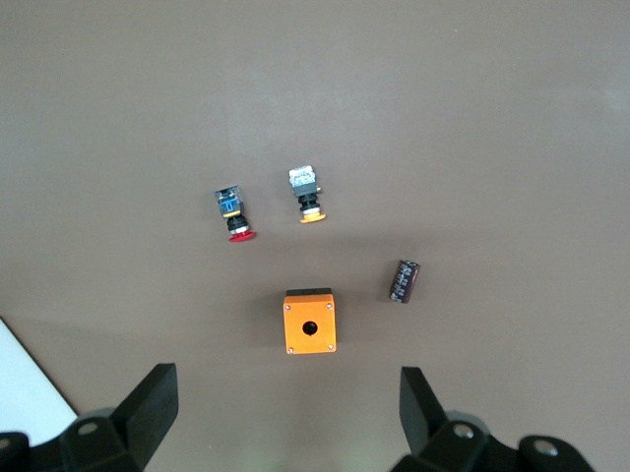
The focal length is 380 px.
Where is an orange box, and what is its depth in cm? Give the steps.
Position in the image: (309, 307)
Edge pixels: (285, 322), (335, 320)
Size in pixels = sqrt((335 - 285)**2 + (322 - 320)**2) = 50 px
Real size ~ 7.2 cm
Distance = focal length * real size / size in pixels = 380 * 7.2 / 50 = 54.7 cm
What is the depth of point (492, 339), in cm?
62.3
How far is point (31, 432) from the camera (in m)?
0.590
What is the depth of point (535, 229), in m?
0.589
